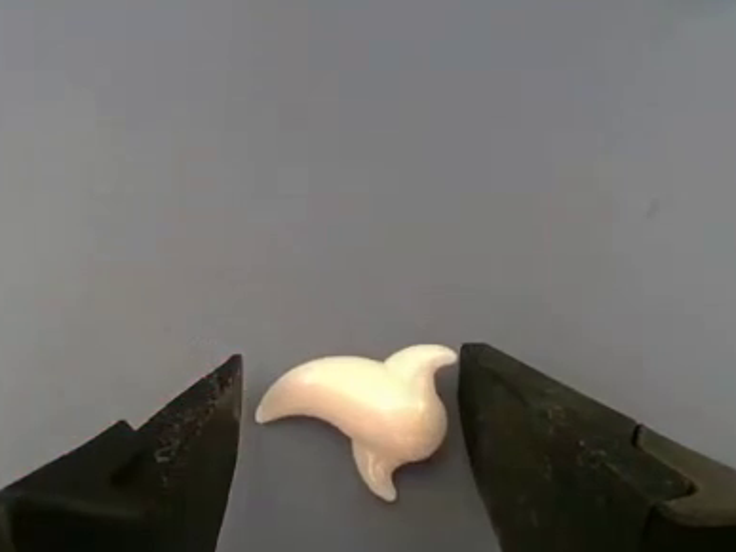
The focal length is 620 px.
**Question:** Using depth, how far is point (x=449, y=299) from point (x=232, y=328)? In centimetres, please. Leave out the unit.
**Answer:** 4.1

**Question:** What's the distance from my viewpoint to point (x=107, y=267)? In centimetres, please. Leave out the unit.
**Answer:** 11.9

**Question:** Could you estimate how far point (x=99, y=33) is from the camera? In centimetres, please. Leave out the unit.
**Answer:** 14.1

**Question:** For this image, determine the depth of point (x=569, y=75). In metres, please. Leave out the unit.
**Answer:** 0.137

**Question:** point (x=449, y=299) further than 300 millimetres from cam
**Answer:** No

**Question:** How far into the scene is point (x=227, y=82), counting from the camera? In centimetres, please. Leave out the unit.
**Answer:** 13.6

